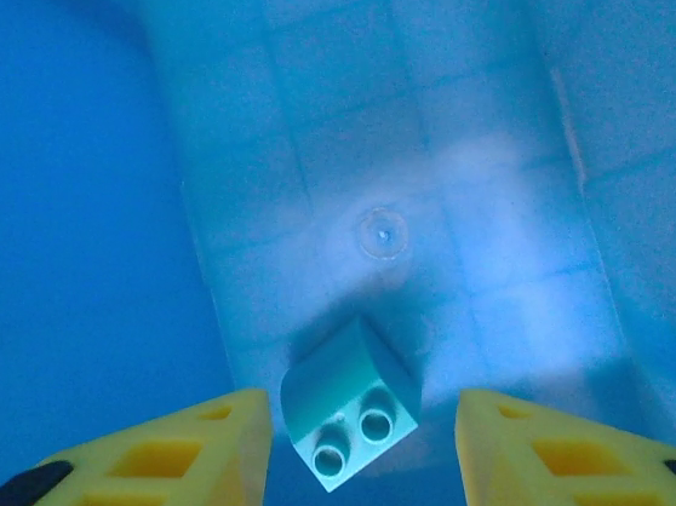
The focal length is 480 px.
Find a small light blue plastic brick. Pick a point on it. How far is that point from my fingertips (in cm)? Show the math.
Where the fingertips would meet: pixel (362, 412), depth: about 9.3 cm
Small light blue plastic brick: pixel (349, 400), depth: about 12.8 cm
Ahead = object depth - fingertip depth = 12.8 - 9.3 = 3.5 cm
Right of the fingertips: about -0.3 cm
Down from the fingertips: about 1.0 cm
Straight-line distance = sqrt(ahead^2 + right^2 + down^2) = sqrt(3.5^2 + (-0.3)^2 + 1.0^2) = 3.7 cm
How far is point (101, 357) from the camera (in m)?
0.11
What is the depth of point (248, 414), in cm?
7.8
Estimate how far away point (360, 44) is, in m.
0.15
